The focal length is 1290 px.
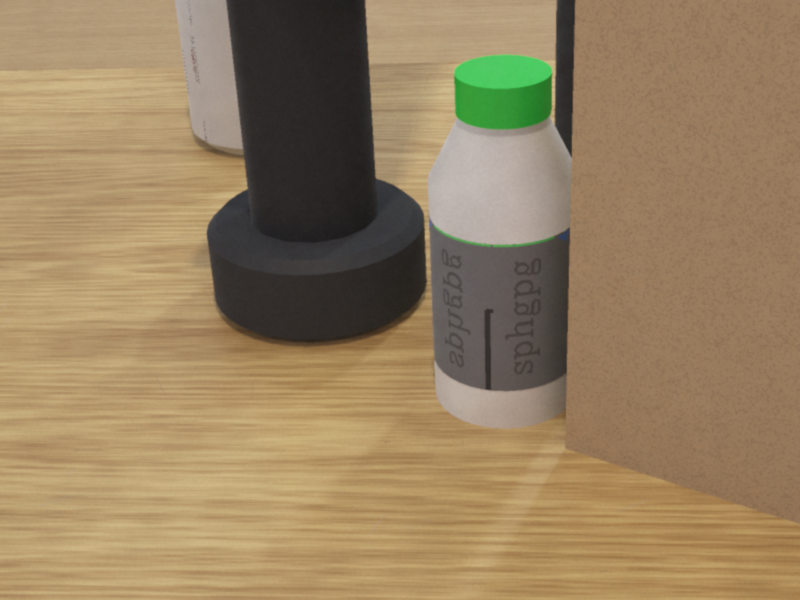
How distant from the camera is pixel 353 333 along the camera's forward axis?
0.482 m

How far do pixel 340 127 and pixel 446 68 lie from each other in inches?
11.40

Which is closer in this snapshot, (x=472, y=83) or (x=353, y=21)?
(x=472, y=83)

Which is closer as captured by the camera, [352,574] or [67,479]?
[352,574]

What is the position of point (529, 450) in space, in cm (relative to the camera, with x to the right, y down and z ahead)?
(4.2, 4.9, 42.1)

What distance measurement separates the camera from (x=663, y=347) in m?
0.382

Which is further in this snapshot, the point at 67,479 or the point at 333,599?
the point at 67,479

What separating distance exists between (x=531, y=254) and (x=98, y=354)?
0.586ft

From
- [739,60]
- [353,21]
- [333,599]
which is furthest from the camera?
[353,21]

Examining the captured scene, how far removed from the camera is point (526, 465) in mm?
414

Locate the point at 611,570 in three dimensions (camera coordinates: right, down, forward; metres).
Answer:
(0.060, 0.077, 0.370)

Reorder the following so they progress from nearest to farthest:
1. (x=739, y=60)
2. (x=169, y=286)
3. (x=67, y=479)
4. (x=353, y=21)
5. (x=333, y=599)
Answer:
(x=739, y=60)
(x=333, y=599)
(x=67, y=479)
(x=353, y=21)
(x=169, y=286)

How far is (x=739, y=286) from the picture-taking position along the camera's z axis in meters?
0.359

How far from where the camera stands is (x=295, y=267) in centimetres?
46.8

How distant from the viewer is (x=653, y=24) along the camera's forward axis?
0.338m

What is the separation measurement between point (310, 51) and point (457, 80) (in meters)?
0.074

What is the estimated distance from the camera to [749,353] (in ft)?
1.204

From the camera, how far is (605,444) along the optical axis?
411mm

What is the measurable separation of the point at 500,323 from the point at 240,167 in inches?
10.02

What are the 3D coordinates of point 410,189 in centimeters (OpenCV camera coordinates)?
(0.5, -5.1, 59.9)

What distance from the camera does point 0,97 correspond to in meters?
0.730

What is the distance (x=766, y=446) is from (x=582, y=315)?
2.60 inches

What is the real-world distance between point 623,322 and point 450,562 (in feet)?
0.287
